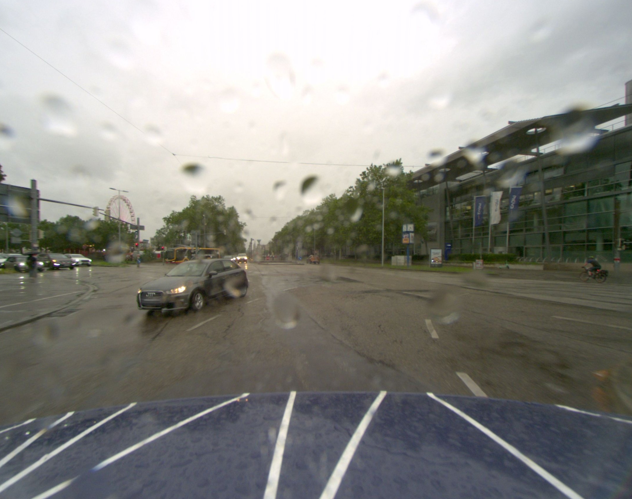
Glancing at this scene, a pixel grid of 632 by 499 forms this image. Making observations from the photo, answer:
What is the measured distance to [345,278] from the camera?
51.6 ft

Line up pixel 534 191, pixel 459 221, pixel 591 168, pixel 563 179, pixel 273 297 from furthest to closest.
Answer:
pixel 459 221
pixel 534 191
pixel 563 179
pixel 591 168
pixel 273 297

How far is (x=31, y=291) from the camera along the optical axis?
1086 cm

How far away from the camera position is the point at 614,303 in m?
9.87

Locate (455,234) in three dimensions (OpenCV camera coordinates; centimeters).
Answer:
(2540, -271, 5184)

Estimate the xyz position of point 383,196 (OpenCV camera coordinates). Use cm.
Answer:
(1014, -810, 4268)

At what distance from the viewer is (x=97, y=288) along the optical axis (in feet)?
41.0

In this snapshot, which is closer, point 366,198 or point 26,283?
point 26,283

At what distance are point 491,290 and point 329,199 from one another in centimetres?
6164

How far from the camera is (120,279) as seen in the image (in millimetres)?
16171

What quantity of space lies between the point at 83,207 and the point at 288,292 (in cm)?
2146

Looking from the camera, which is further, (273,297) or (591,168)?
(591,168)

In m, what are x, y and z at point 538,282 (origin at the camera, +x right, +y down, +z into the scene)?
(12.85, 1.95, 16.68)

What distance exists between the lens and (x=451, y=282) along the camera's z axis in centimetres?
1555

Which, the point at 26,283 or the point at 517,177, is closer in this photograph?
the point at 26,283

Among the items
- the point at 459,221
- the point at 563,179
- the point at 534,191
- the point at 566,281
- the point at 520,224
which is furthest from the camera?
the point at 459,221

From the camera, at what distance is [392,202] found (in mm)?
40357

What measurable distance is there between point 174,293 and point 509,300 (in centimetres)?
1073

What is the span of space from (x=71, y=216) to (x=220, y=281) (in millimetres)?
66419

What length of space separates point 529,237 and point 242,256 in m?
49.7

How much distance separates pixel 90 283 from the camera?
14.5m

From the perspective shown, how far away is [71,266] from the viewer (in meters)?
24.9

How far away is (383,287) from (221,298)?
23.4 ft
